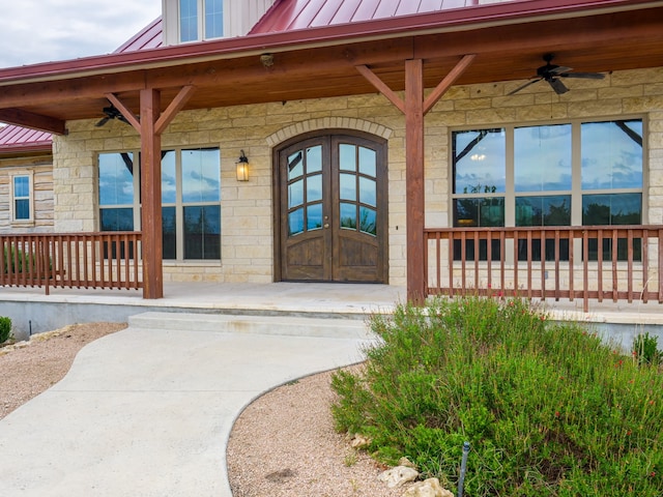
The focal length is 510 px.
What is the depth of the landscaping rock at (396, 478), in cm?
231.4
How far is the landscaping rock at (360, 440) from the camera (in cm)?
266.2
